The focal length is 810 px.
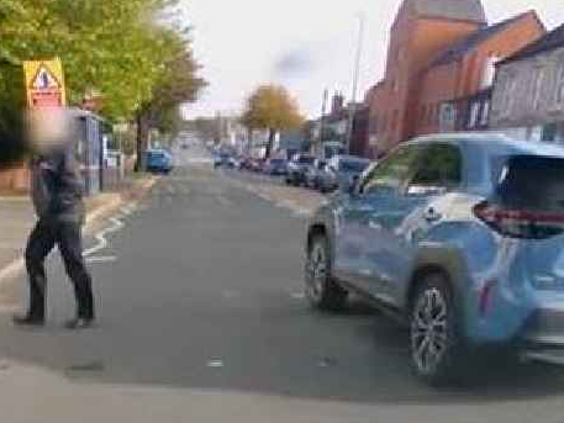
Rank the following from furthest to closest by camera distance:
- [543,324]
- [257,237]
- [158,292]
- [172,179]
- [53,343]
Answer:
[172,179], [257,237], [158,292], [53,343], [543,324]

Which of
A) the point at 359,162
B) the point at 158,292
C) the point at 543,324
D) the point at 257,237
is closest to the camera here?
the point at 543,324

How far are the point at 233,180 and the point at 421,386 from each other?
40.0 metres

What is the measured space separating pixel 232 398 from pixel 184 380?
20.3 inches

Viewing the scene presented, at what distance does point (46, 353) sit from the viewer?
243 inches

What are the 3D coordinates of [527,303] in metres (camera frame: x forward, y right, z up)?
(5.10, 1.51, -0.57)

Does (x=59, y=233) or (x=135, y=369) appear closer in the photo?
(x=135, y=369)

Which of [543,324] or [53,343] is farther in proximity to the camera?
[53,343]

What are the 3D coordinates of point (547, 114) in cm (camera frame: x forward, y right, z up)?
(3408, 1085, 399)

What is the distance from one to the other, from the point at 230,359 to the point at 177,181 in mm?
35022

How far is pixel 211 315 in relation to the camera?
7722 millimetres

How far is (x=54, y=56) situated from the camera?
21147 mm

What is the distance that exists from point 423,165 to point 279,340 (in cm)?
187

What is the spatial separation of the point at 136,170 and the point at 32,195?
4521 cm

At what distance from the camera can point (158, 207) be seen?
73.2 feet

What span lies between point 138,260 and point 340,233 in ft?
14.6

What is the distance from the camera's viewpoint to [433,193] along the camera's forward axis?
607 centimetres

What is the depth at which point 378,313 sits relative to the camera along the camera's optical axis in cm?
807

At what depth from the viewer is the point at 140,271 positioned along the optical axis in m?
10.2

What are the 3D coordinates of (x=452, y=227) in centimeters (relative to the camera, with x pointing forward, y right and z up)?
(560, 116, -11)

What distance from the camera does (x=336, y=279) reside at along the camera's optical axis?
770cm

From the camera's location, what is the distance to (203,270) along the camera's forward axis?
10519mm

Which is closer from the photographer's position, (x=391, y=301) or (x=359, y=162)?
(x=391, y=301)
